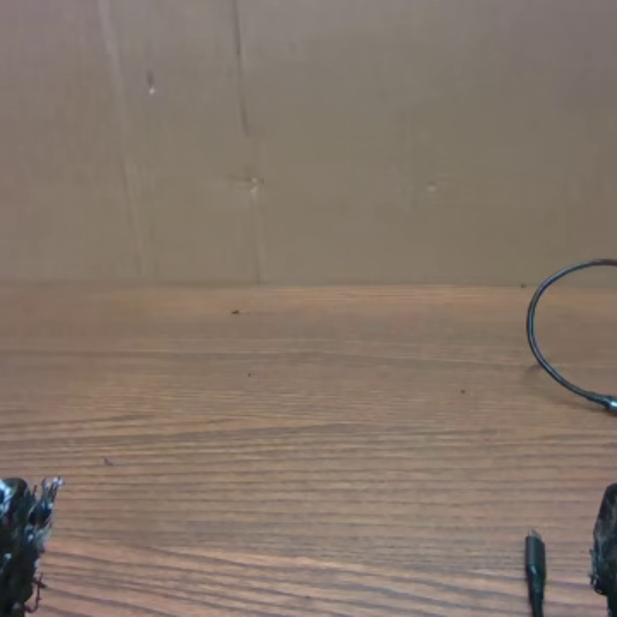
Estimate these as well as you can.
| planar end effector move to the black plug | 11.3 centimeters right; 17.6 centimeters down |
